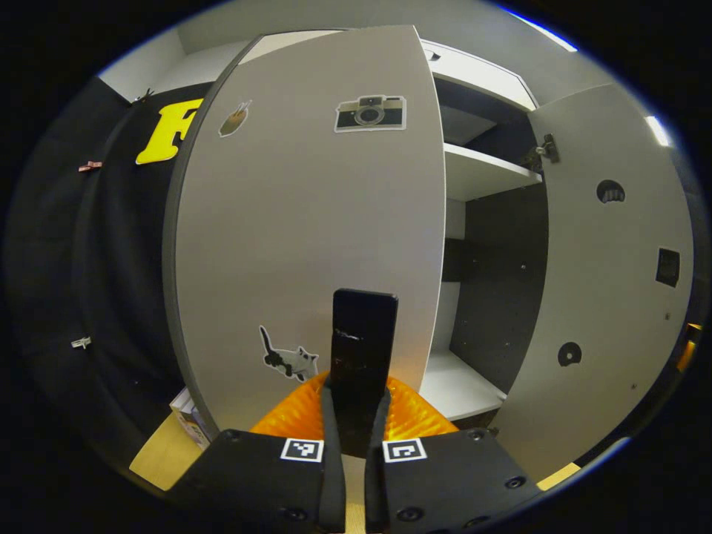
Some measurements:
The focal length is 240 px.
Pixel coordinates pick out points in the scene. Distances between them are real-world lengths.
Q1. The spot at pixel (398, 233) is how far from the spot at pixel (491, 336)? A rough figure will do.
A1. 42 centimetres.

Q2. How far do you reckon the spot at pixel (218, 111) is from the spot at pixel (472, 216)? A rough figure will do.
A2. 54 centimetres.

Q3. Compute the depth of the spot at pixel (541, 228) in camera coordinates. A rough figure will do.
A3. 30 centimetres.

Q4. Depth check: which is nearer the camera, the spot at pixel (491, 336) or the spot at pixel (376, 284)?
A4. The spot at pixel (376, 284).

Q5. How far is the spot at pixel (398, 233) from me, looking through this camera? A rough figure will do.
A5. 15 centimetres.

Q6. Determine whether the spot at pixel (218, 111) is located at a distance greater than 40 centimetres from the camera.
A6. No.

